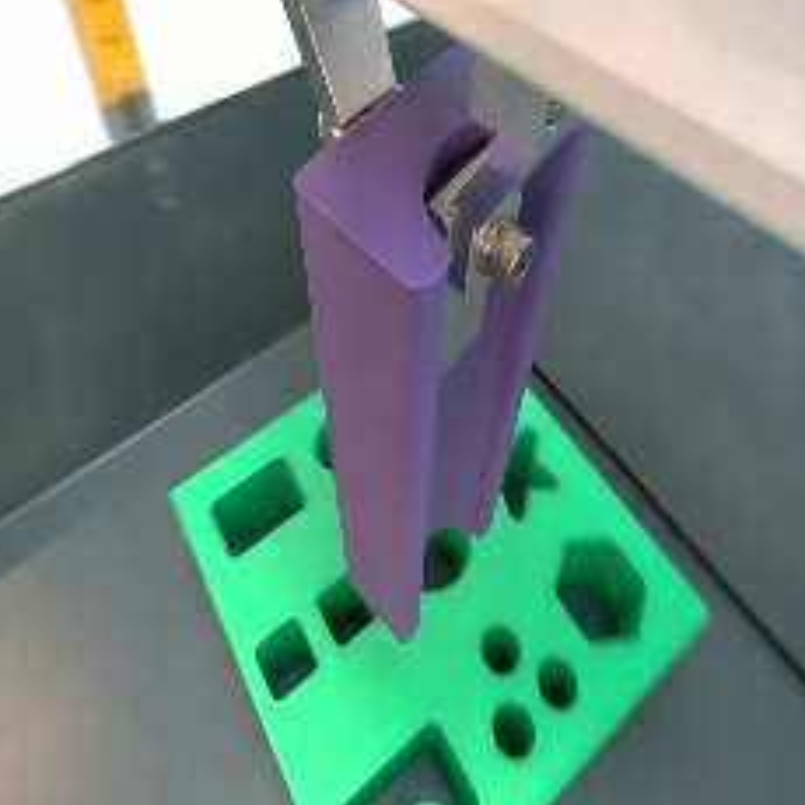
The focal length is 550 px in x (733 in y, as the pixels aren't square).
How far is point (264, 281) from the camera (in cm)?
43.6
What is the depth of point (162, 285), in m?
0.390
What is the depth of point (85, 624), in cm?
35.1
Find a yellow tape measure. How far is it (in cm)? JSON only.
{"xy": [92, 40], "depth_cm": 35.6}
